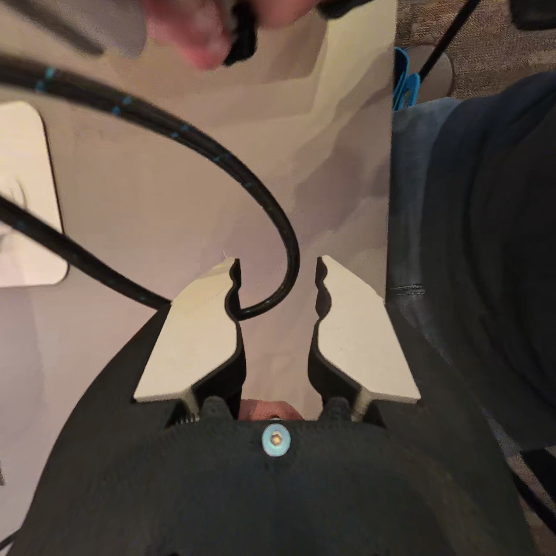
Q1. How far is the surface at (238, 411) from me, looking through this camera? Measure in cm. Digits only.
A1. 15.2

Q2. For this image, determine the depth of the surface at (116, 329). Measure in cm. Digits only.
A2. 31.6

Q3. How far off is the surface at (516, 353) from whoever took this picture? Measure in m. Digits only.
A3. 0.227

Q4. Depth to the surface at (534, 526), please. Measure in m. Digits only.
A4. 0.987

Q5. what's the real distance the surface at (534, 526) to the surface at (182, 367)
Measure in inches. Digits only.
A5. 69.6

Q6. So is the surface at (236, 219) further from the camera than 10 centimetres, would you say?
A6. yep

